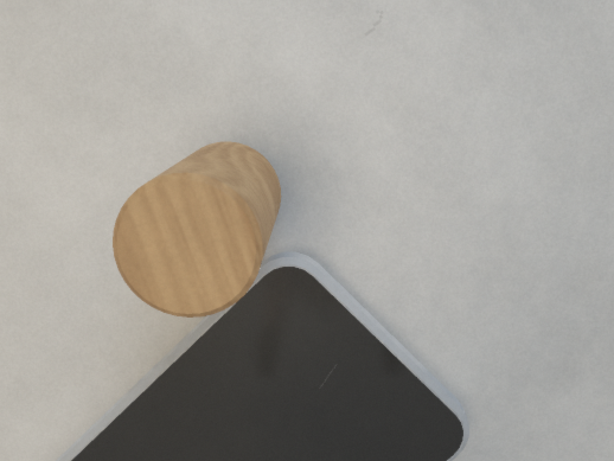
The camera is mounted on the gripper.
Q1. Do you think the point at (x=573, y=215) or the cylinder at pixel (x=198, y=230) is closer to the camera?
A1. cylinder at pixel (x=198, y=230)

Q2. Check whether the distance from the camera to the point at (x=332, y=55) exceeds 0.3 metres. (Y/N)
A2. N

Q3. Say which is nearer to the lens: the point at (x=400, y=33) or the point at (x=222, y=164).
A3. point at (x=222, y=164)

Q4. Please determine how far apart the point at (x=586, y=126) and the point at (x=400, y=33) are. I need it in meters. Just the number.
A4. 0.052

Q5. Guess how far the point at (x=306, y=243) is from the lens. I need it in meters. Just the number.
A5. 0.177

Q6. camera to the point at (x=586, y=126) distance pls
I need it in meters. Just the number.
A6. 0.167

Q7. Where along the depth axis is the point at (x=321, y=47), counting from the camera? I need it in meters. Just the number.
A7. 0.165

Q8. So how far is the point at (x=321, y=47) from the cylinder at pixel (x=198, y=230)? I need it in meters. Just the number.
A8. 0.067

